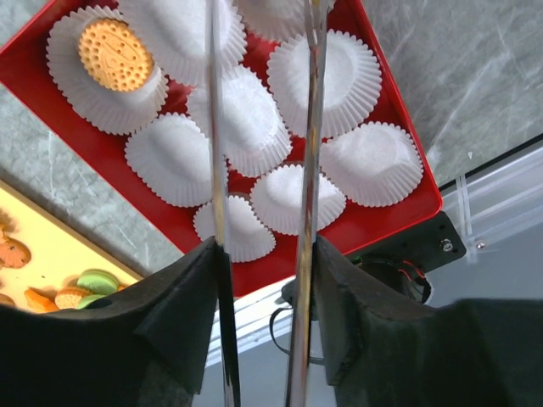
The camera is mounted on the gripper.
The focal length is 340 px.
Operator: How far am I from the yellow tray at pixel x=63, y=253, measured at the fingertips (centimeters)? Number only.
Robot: 31.0
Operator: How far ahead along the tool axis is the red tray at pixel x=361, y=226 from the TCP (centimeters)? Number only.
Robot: 8.9
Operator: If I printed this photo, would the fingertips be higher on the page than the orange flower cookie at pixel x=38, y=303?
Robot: yes
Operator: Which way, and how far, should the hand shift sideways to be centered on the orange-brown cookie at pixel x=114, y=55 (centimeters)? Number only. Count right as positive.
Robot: -11.0
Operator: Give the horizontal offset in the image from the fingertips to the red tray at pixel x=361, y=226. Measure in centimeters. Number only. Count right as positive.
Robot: 7.7
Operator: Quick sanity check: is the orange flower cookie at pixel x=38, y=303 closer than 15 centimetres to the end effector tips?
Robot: no
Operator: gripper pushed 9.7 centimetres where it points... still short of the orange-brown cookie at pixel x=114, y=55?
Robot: yes
